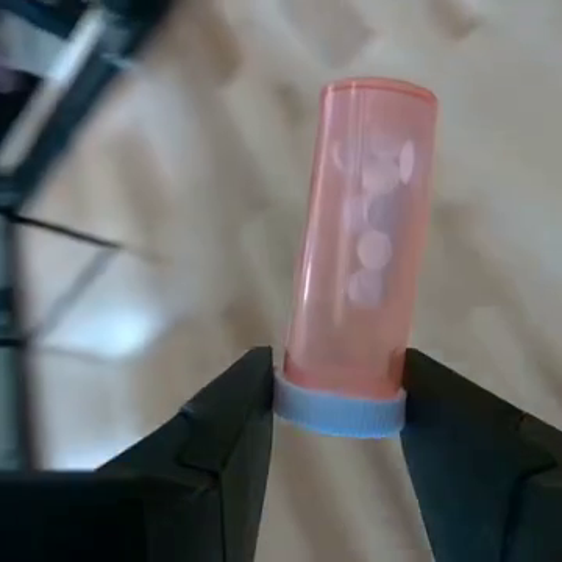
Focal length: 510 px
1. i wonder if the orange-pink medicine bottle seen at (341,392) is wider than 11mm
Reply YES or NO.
YES
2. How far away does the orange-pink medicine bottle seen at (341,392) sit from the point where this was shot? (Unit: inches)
3.5
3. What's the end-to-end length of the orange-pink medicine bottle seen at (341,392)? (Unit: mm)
65
